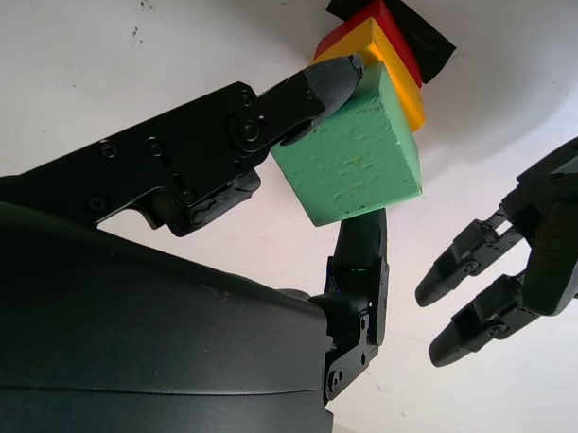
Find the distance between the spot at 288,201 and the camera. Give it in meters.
0.364 meters.
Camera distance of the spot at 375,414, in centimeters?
65.8 centimeters.
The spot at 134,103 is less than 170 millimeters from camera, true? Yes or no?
No.
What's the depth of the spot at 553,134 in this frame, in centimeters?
26.9 centimeters.
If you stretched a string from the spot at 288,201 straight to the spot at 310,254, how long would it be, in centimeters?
7.6 centimeters.
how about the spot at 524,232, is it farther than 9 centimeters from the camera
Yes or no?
Yes.
